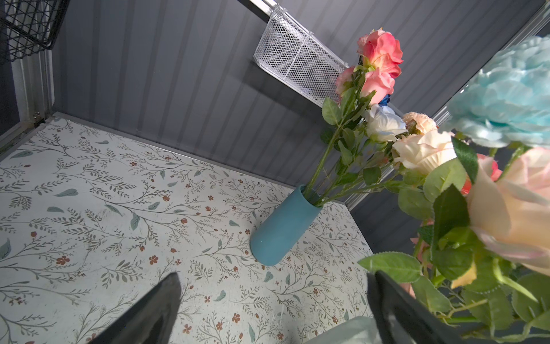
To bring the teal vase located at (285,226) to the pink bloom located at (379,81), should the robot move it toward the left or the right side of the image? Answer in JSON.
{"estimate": "right"}
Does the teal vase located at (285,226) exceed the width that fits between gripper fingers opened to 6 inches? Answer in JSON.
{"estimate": false}
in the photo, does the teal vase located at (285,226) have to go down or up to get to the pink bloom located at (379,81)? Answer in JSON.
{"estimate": "up"}
